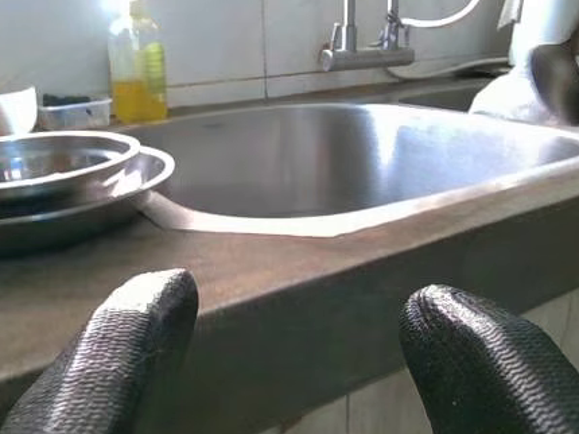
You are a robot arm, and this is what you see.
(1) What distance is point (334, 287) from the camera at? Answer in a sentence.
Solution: Point (334, 287) has a depth from the camera of 26.4cm.
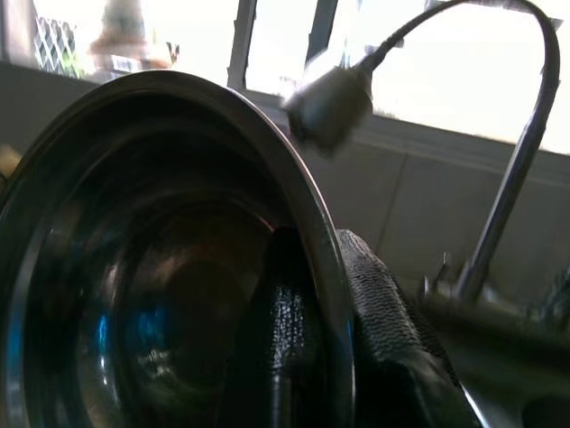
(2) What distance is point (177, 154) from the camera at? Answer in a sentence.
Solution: Point (177, 154) has a depth from the camera of 12.1cm.
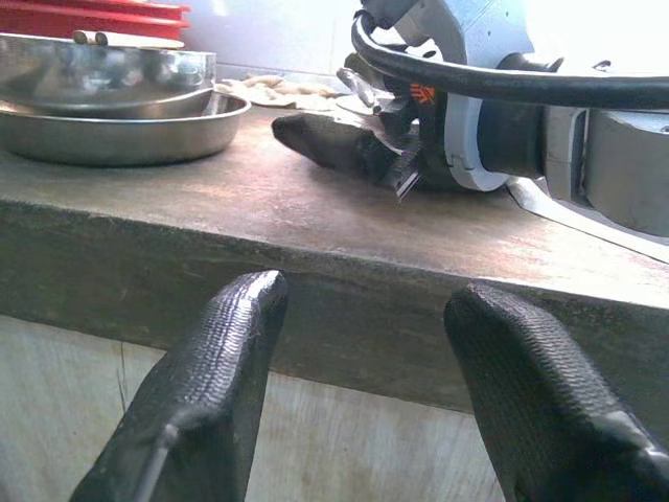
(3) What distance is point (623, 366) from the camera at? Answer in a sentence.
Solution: Point (623, 366) has a depth from the camera of 18.2cm.
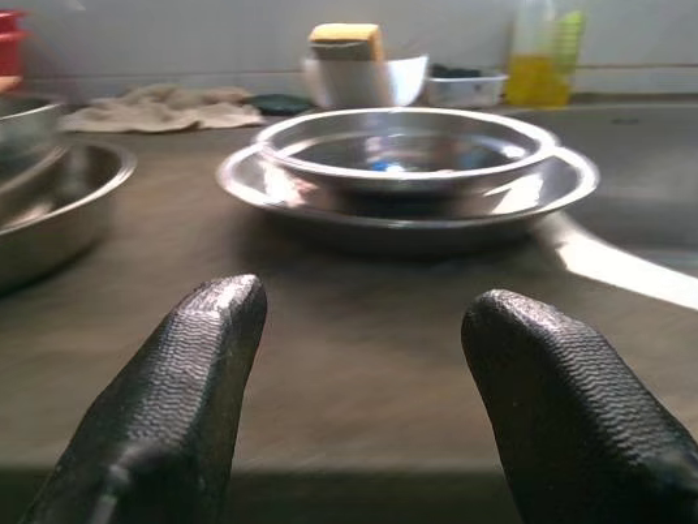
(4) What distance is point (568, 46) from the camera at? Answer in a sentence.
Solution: Point (568, 46) has a depth from the camera of 55.8cm.
